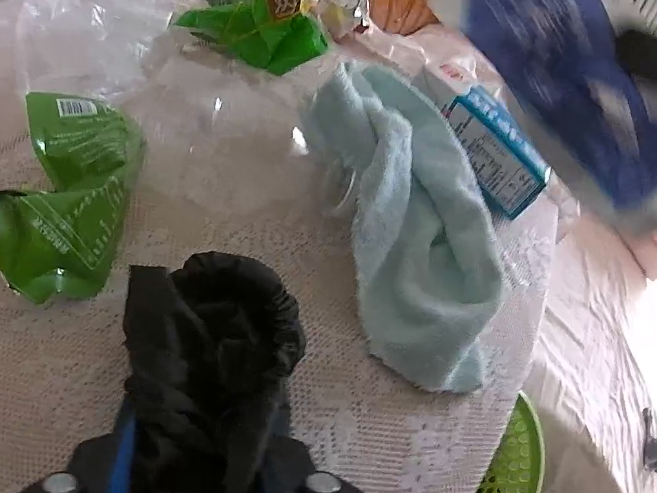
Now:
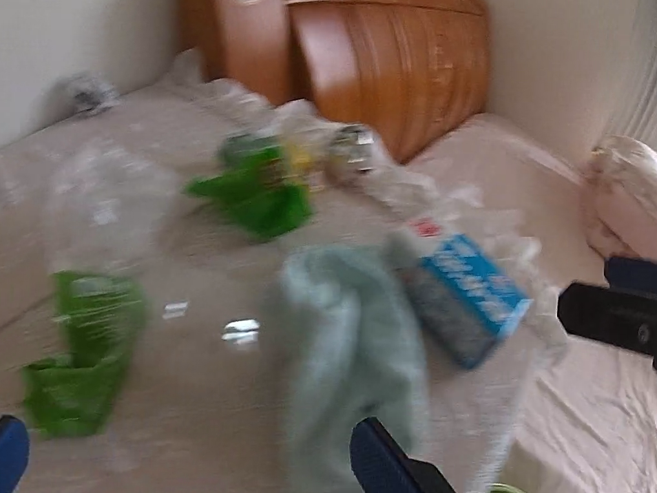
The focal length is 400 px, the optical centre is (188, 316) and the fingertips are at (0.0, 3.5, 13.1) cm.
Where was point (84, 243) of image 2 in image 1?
[61, 69]
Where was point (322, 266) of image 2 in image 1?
[367, 82]
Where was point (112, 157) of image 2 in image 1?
out of view
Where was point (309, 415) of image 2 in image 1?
[386, 241]
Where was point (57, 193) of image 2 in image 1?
[26, 17]
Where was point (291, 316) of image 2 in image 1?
[356, 119]
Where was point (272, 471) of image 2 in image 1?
[341, 320]
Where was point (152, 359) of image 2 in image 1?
[156, 200]
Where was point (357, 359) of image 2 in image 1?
[417, 186]
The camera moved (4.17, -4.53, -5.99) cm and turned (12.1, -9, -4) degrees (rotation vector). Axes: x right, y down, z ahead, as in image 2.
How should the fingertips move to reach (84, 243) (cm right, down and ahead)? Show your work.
Match in image 1: (61, 69)
Lens distortion: too large to triangulate
Depth ≈ 26.0 cm
Right of the camera ≈ -7.0 cm
Down from the camera ≈ -4.9 cm
Offset = (right, down, depth) - fingertips = (-7.0, -4.9, 26.0) - (0.0, 3.5, 13.1) = (-7.0, -8.4, 12.9) cm
Is that point where the fingertips would close? no
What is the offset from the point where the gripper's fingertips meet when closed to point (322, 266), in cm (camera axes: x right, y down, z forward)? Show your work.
Match in image 1: (367, 82)
Lens distortion: too large to triangulate
Depth ≈ 22.3 cm
Right of the camera ≈ 7.9 cm
Down from the camera ≈ -2.9 cm
Offset = (right, down, depth) - fingertips = (7.9, -2.9, 22.3) - (0.0, 3.5, 13.1) = (7.9, -6.4, 9.2) cm
Is that point where the fingertips would close? no
